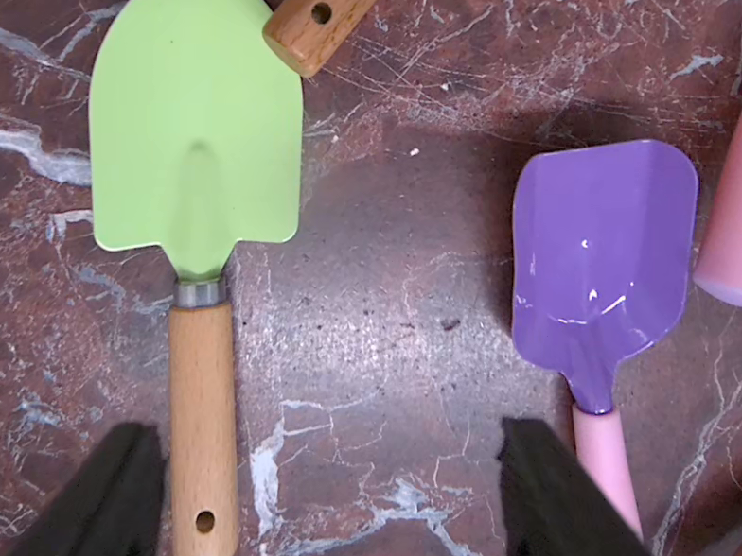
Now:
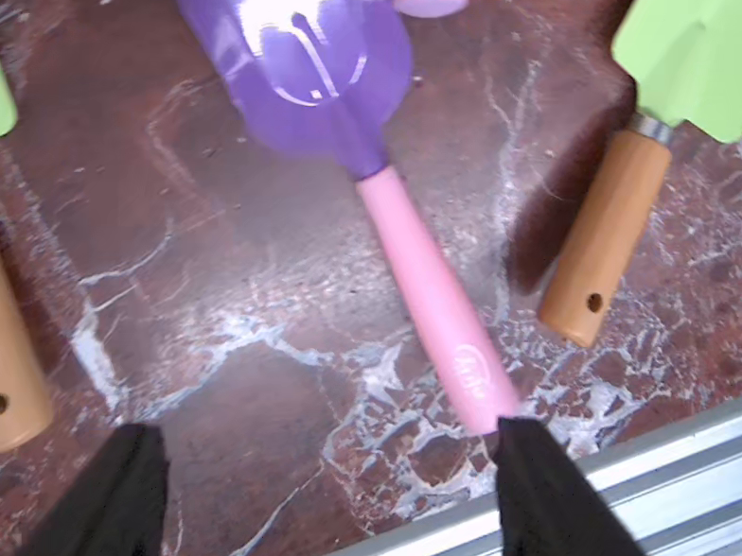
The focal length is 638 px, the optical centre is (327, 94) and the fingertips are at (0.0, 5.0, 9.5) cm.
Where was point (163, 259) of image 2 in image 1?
[366, 409]
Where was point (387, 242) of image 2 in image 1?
[591, 483]
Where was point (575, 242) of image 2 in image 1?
out of view
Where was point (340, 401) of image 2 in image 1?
out of view
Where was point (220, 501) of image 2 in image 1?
out of view
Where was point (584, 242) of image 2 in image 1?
out of view
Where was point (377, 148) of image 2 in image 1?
[608, 387]
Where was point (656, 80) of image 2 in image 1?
out of view
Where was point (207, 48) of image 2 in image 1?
[513, 246]
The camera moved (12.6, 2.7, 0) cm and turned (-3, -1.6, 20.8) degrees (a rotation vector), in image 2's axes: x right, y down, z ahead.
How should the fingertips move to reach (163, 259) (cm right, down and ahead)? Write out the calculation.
Match in image 1: (366, 409)
Lens distortion: small
Without the rotation = (366, 409) rotated by (3, 1.6, -20.8) degrees = (484, 334)
Disparity in x = 484 - 163 = 321 px
Pixels from centre = 484 - 327 = 157 px
Depth = (focal length * move right - pixels from centre * move ahead) / disparity = (638 * 12.6 - 157 * 0) / 321 = (8038.8 - 0) / 321 = 8038.8 / 321 = 25.0 cm
Right of the camera: about -6.4 cm
Down from the camera: about 6.1 cm
Offset = (right, down, depth) - fingertips = (-6.4, 6.1, 25.0) - (0.0, 5.0, 9.5) = (-6.4, 1.1, 15.5) cm
Between the fingers? no
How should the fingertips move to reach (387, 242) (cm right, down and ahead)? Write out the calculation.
Match in image 1: (591, 483)
Lens distortion: small
Without the rotation = (591, 483) rotated by (3, 1.6, -20.8) degrees = (719, 325)
Disparity in x = 719 - 387 = 332 px
Pixels from centre = 719 - 327 = 392 px
Depth = (focal length * move right - pixels from centre * move ahead) / disparity = (638 * 12.6 - 392 * 0) / 332 = (8038.8 - 0) / 332 = 8038.8 / 332 = 24.2 cm
Right of the camera: about 2.3 cm
Down from the camera: about 5.3 cm
Offset = (right, down, depth) - fingertips = (2.3, 5.3, 24.2) - (0.0, 5.0, 9.5) = (2.3, 0.3, 14.7) cm
Between the fingers? no
